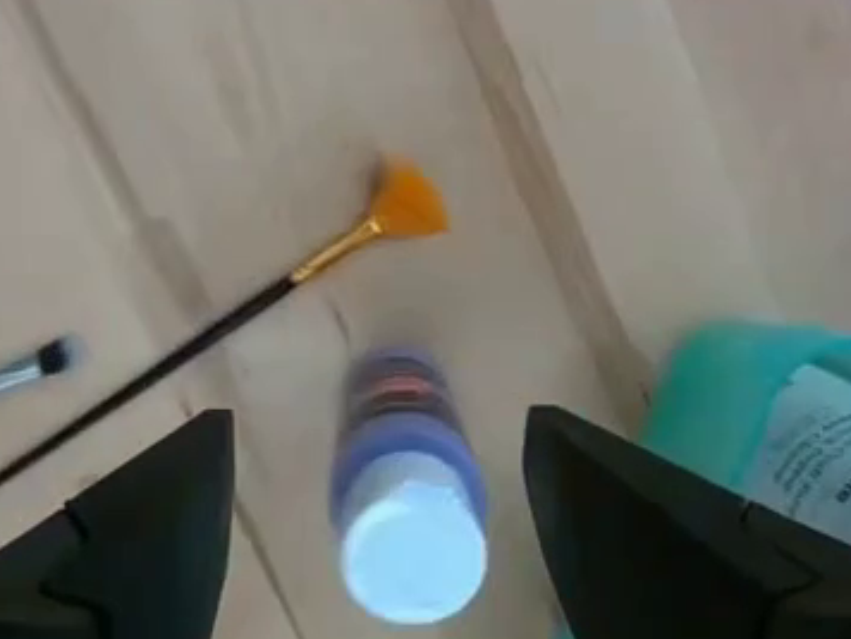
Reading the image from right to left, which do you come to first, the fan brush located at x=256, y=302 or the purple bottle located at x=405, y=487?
the purple bottle
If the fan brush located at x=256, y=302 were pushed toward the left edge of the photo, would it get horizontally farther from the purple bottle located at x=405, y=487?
yes
